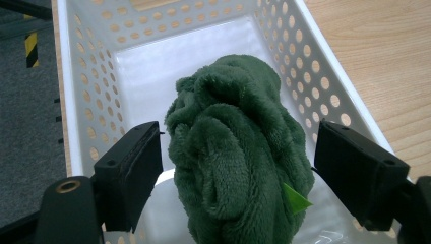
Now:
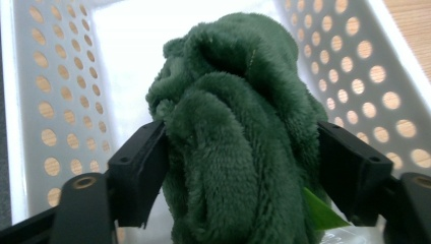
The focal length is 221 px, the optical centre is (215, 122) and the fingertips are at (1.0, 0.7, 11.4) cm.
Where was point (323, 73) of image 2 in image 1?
[301, 99]
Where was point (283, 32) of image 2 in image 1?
[267, 68]
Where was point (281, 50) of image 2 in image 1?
[266, 82]
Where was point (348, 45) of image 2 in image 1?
[314, 79]
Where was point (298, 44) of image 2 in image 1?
[280, 76]
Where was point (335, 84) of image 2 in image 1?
[310, 108]
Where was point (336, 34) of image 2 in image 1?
[306, 71]
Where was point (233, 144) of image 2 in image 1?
[232, 151]
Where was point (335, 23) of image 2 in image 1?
[305, 64]
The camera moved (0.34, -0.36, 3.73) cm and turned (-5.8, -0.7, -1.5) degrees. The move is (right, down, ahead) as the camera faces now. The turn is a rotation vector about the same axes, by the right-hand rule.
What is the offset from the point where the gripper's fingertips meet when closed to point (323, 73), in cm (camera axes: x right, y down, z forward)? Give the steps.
Match in image 1: (301, 99)
Lens distortion: small
Without the rotation = (301, 99) rotated by (5.8, 0.7, 1.5) degrees = (306, 78)
Shift in x = 306 − 323 = -17 px
Pixels from centre = 306 − 215 = 91 px
Depth = (focal length × move right − pixels from centre × move ahead) ÷ shift = (221 × 0.34 − 91 × 3.73) ÷ (-17) = (75.14 − 339.43) ÷ (-17) = -264.29 ÷ (-17) = 15.5 cm
Right of the camera = (x − centre x) × depth ÷ focal length = (323 − 215) × 15.5 ÷ 221 = 7.6 cm
Down from the camera = (y − centre y) × depth ÷ focal length = (73 − 122) × 15.5 ÷ 221 = -3.4 cm
Offset = (right, down, depth) − fingertips = (7.6, -3.4, 15.5) − (1.0, 0.7, 11.4) = (6.6, -4.1, 4.1) cm
Between the fingers? no
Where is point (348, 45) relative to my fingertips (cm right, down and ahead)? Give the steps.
Match in image 1: (314, 79)
Lens distortion: small
Without the rotation = (314, 79) rotated by (5.8, 0.7, 1.5) degrees = (321, 58)
Shift in x = 321 − 348 = -27 px
Pixels from centre = 321 − 215 = 106 px
Depth = (focal length × move right − pixels from centre × move ahead) ÷ shift = (221 × 0.34 − 106 × 3.73) ÷ (-27) = (75.14 − 395.38) ÷ (-27) = -320.24 ÷ (-27) = 11.9 cm
Right of the camera = (x − centre x) × depth ÷ focal length = (348 − 215) × 11.9 ÷ 221 = 7.2 cm
Down from the camera = (y − centre y) × depth ÷ focal length = (45 − 122) × 11.9 ÷ 221 = -4.1 cm
Offset = (right, down, depth) − fingertips = (7.2, -4.1, 11.9) − (1.0, 0.7, 11.4) = (6.2, -4.8, 0.5) cm
Between the fingers? no
